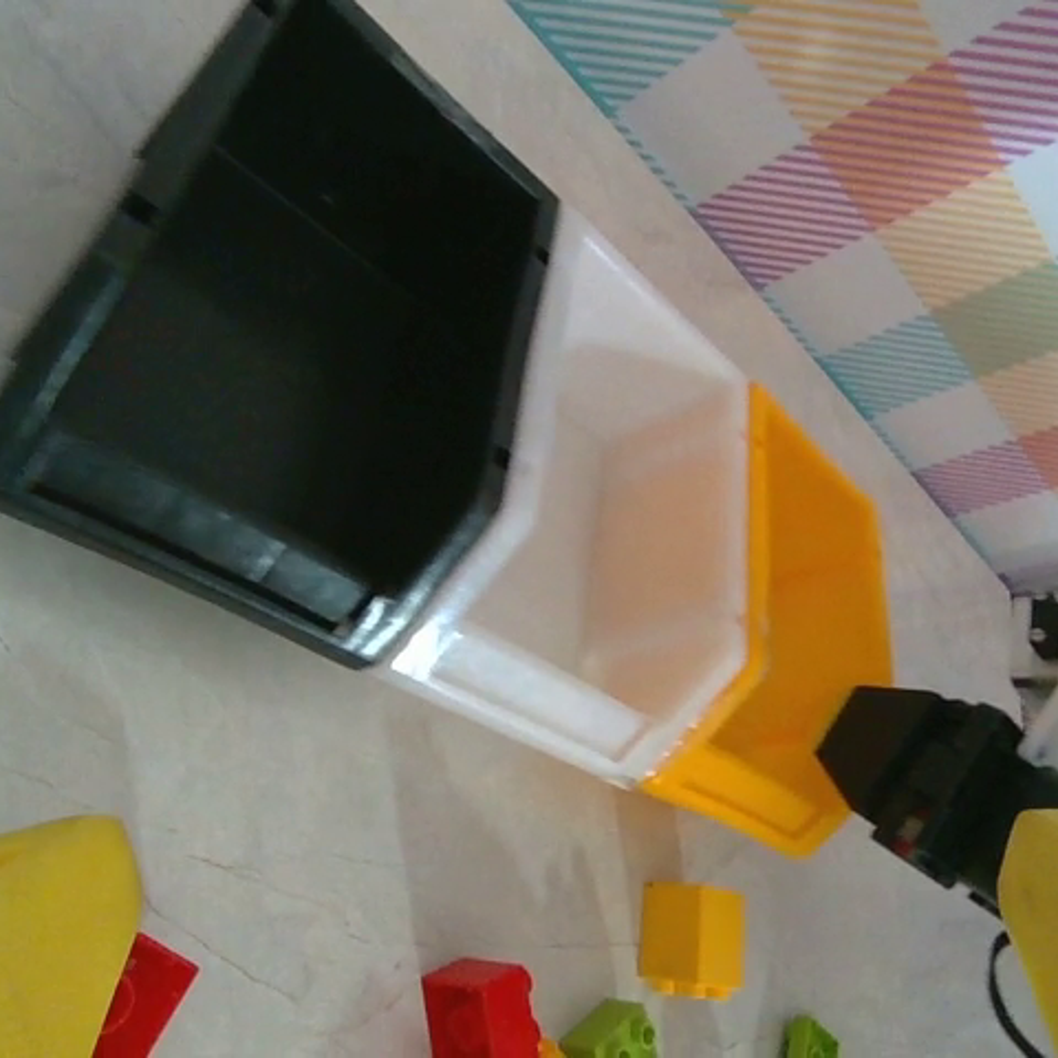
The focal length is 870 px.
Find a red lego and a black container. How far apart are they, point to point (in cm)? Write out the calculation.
Red lego: pixel (477, 1001), depth ≈ 27.3 cm
Black container: pixel (256, 402), depth ≈ 29.5 cm
Gap across the image ≈ 20.8 cm
Depth gap = 29.5 - 27.3 = 2.2 cm
Straight-line distance = sqrt(gap across the image^2 + depth gap^2) = sqrt(20.8^2 + 2.2^2) = 20.9 cm
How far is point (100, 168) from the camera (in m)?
0.277
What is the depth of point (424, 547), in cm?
25.3
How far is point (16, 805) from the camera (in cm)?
21.9
